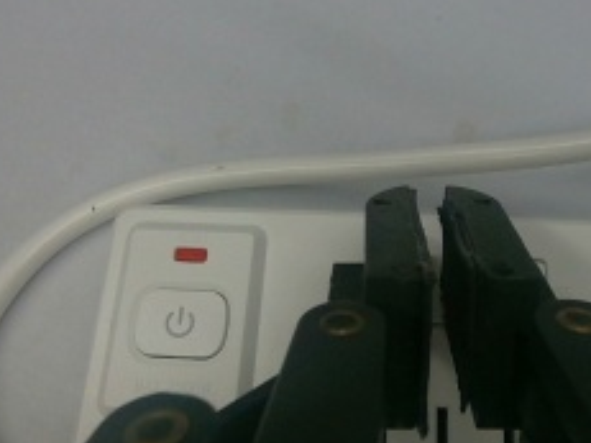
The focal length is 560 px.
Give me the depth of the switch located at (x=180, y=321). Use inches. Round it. 5 in.
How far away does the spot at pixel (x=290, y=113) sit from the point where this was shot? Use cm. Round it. 15 cm.
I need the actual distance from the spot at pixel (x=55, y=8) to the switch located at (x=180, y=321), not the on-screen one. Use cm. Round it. 11 cm.
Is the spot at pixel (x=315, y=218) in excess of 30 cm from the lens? No.
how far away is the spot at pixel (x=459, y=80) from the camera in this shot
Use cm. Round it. 15 cm.
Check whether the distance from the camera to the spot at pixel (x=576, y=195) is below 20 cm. Yes.
